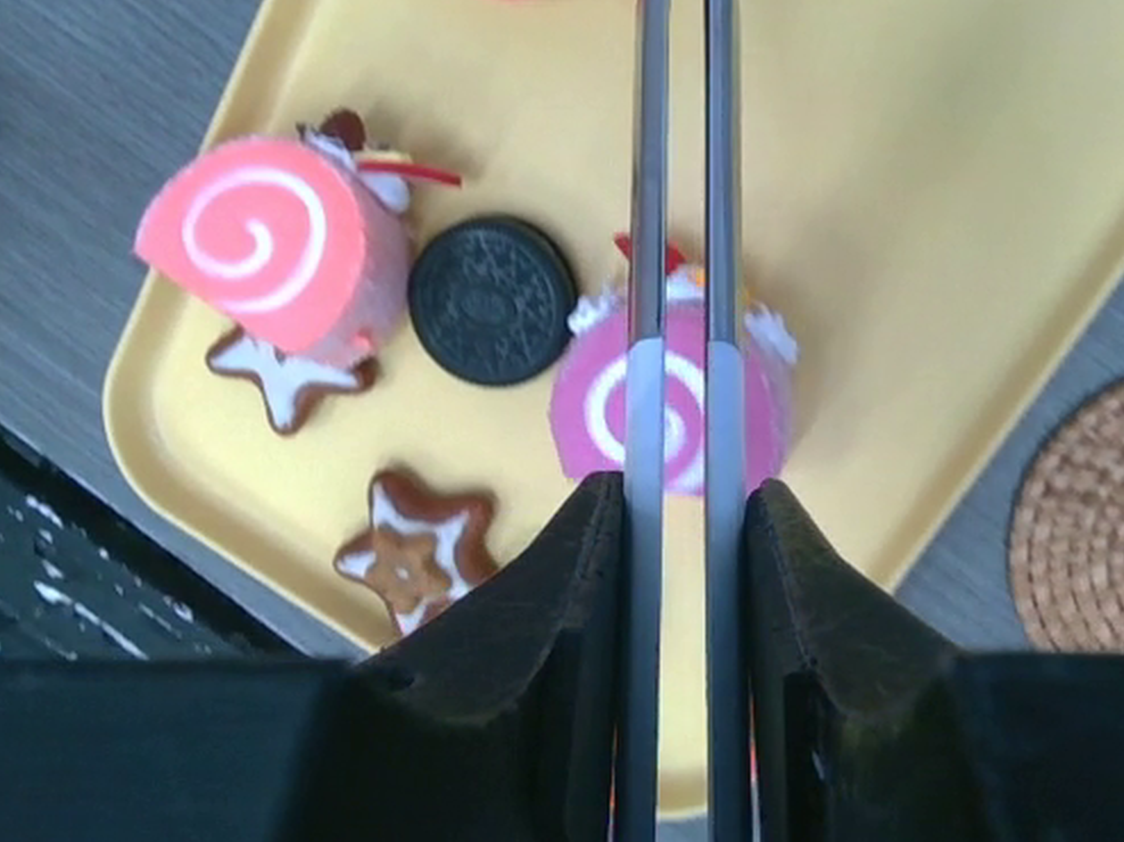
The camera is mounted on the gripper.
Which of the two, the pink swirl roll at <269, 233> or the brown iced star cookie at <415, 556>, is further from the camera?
brown iced star cookie
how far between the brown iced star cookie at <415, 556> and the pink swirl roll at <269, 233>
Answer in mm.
95
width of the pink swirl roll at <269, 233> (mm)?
44
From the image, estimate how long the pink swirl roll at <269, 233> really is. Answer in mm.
63
